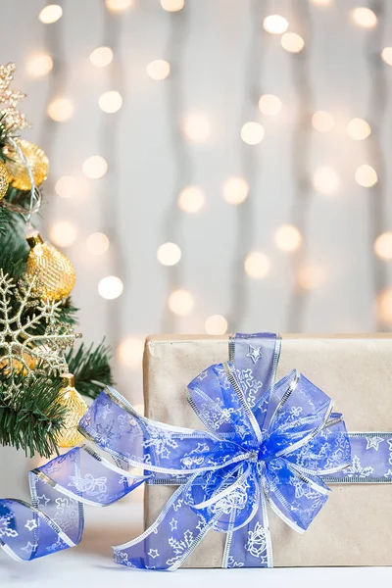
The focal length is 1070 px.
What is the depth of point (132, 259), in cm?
103.5
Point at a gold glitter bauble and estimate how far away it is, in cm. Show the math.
Pixel: (72, 414)
Edges: (71, 373), (71, 446)
Apparent span = 446 - 373 = 73 px
Physical span ~ 5.7 cm
Depth = focal length * physical span / apparent span = 1070 * 5.7 / 73 = 83.5 cm
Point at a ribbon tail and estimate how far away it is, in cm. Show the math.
Pixel: (167, 536)
Edges: (128, 566), (220, 512)
Apparent span = sqrt((220 - 128)**2 + (566 - 512)**2) = 107 px
Physical span ~ 7.7 cm
Depth = focal length * physical span / apparent span = 1070 * 7.7 / 107 = 77.0 cm
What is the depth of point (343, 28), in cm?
104.3
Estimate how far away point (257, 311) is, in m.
1.037
